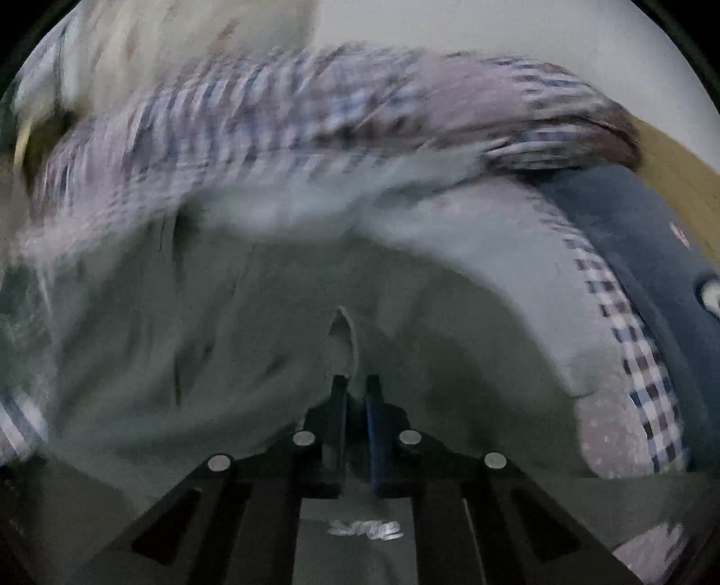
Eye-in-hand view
delta depth the surface at (360, 88) vs the surface at (402, 494)? Answer in cm. Format: JSON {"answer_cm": 31.1}
delta depth the surface at (155, 267) vs the surface at (548, 414)? Answer in cm. Format: JSON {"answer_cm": 3.4}
delta depth the surface at (532, 131) vs the surface at (507, 502)? Answer in cm. Format: JSON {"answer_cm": 34.1}
Estimate the distance that separates the surface at (155, 267) and the surface at (402, 494). Answer in cm. Format: JSON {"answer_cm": 24.7}
